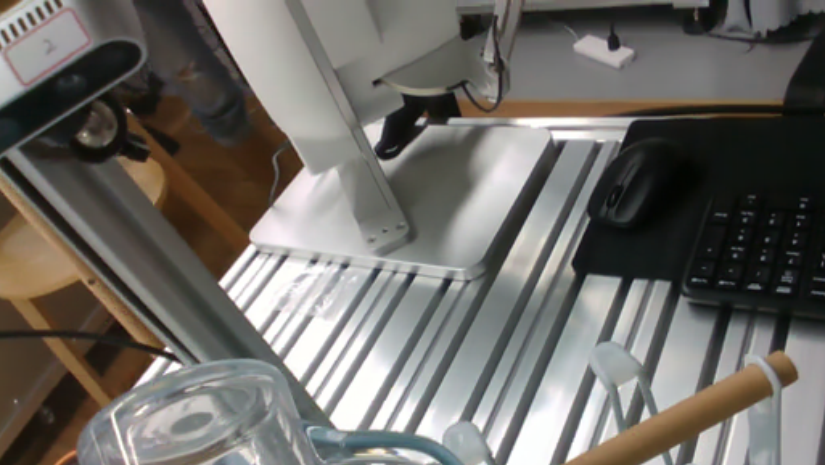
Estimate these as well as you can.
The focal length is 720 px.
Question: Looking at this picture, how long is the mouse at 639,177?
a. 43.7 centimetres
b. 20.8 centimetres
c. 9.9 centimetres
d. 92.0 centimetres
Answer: c.

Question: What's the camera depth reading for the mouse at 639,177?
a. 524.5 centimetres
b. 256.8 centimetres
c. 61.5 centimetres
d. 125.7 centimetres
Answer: c.

